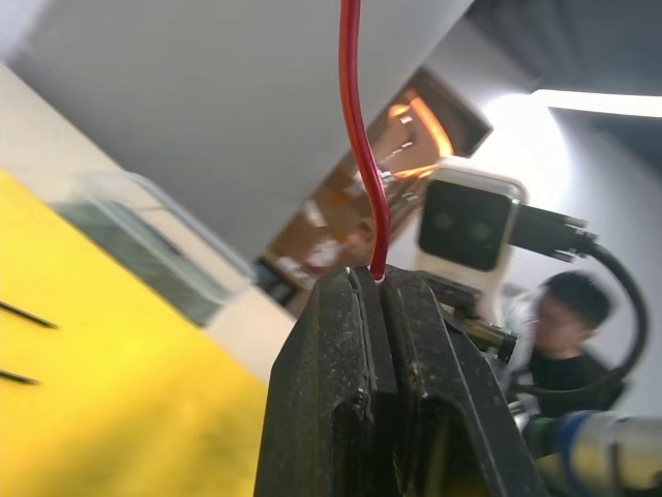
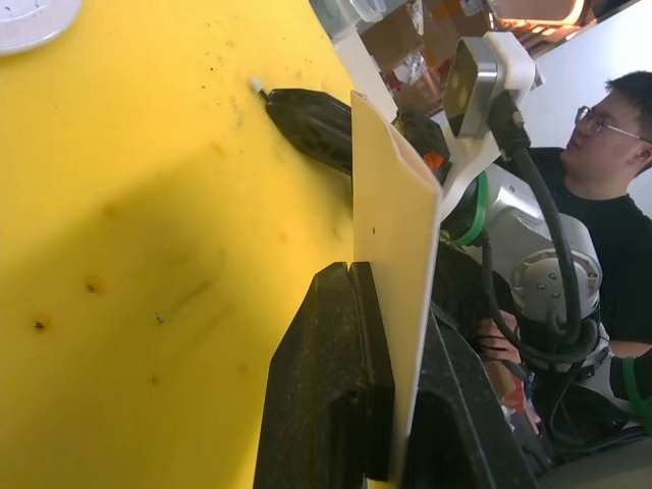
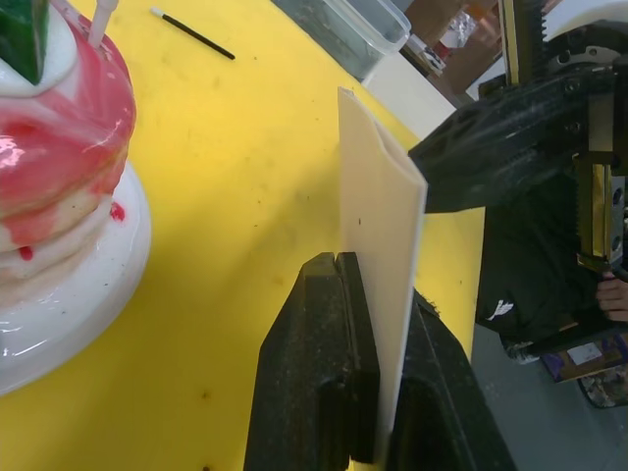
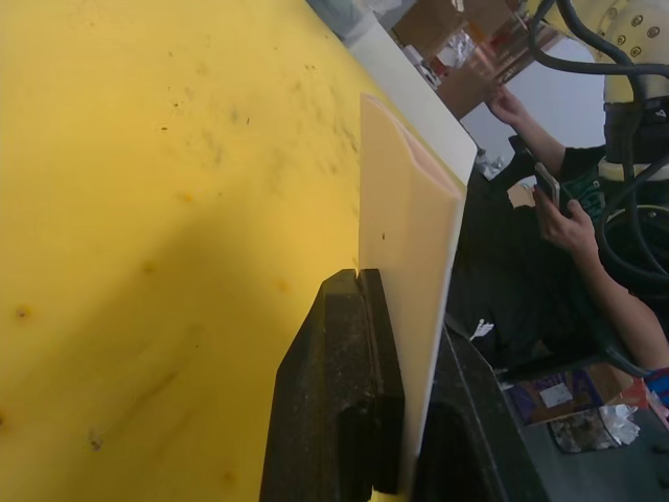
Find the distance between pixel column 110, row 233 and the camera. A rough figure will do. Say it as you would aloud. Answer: twelve centimetres
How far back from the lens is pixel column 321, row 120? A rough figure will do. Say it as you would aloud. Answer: twenty-six centimetres
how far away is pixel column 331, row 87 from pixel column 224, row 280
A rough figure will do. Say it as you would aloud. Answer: twenty centimetres
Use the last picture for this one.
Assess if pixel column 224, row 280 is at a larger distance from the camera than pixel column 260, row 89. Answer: nope
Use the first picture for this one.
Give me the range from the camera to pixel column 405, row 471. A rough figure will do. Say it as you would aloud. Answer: six centimetres
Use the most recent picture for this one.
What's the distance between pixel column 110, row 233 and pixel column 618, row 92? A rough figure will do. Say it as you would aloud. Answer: thirty-three centimetres
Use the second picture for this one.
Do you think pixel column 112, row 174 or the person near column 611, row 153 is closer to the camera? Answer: pixel column 112, row 174
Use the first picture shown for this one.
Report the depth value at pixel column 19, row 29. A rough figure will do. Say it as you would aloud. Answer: sixty-eight centimetres
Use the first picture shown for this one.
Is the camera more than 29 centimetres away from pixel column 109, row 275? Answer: yep
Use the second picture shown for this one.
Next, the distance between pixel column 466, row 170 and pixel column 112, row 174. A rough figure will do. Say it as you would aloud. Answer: eighteen centimetres
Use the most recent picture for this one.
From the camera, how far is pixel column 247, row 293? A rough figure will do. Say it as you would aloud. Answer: fifteen centimetres
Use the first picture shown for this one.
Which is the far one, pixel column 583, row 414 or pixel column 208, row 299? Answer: pixel column 208, row 299
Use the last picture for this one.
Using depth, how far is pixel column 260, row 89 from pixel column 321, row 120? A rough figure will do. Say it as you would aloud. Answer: five centimetres
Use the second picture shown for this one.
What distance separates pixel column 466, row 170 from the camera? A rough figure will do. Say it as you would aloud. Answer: twenty-two centimetres
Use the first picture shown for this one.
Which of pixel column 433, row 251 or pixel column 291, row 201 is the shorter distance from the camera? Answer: pixel column 433, row 251
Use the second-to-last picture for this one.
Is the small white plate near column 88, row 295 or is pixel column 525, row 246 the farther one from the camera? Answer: pixel column 525, row 246
